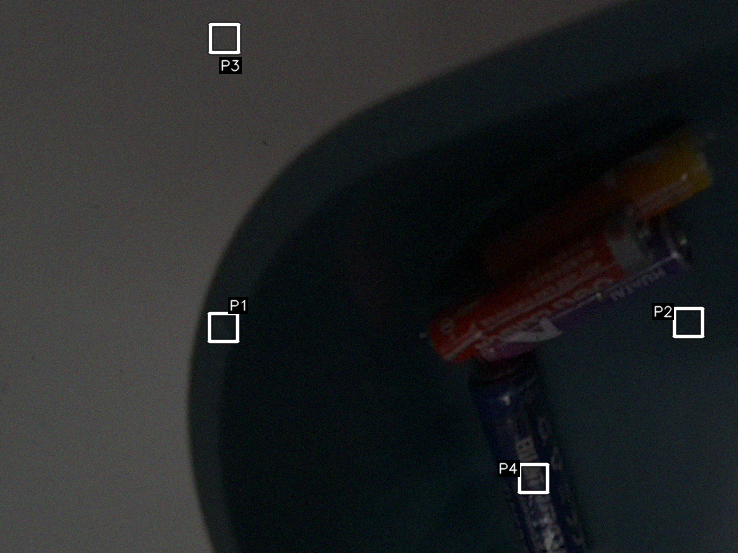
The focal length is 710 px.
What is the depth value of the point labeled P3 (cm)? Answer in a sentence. It's 16.3 cm away.
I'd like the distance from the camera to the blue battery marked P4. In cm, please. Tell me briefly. Roughly 14.0 cm.
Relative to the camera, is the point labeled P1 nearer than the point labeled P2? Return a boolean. true
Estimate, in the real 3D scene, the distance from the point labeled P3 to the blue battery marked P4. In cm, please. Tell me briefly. Straight line: 10.7 cm.
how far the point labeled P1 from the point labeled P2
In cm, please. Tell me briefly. Around 8.2 cm, point to point.
